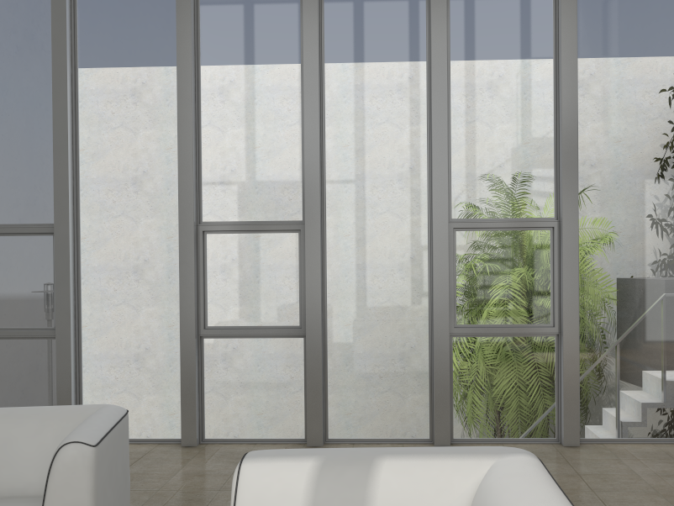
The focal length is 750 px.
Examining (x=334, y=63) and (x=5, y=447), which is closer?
(x=5, y=447)

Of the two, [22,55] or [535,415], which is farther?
[22,55]

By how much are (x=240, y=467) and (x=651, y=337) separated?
3.92 metres

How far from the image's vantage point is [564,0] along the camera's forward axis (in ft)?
17.2

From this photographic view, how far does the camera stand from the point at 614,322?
17.3 feet

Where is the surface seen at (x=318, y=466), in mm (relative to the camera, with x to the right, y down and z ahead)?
(-55, 648, 2246)

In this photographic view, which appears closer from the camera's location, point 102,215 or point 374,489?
point 374,489

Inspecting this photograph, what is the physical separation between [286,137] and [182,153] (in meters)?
0.76

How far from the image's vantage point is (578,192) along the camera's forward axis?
532 cm

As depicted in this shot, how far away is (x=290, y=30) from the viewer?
5.51 meters

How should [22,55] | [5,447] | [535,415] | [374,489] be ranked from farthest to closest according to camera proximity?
[22,55] → [535,415] → [5,447] → [374,489]

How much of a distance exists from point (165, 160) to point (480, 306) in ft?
8.36

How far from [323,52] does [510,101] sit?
140 centimetres

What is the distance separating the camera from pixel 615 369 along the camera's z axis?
5.28 m

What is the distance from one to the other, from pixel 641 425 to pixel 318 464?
12.4 feet

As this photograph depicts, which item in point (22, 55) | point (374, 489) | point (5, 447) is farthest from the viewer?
point (22, 55)

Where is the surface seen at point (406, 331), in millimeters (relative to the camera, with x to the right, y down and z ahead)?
(506, 573, 5399)

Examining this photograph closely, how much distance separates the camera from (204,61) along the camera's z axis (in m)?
5.56

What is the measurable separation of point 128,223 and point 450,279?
2.41 meters

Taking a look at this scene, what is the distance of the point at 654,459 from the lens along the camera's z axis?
15.7 feet

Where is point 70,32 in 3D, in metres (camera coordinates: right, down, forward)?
(-1.95, -1.61, 5.58)

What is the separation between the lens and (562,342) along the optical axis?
5.21 meters

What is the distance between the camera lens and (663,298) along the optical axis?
207 inches
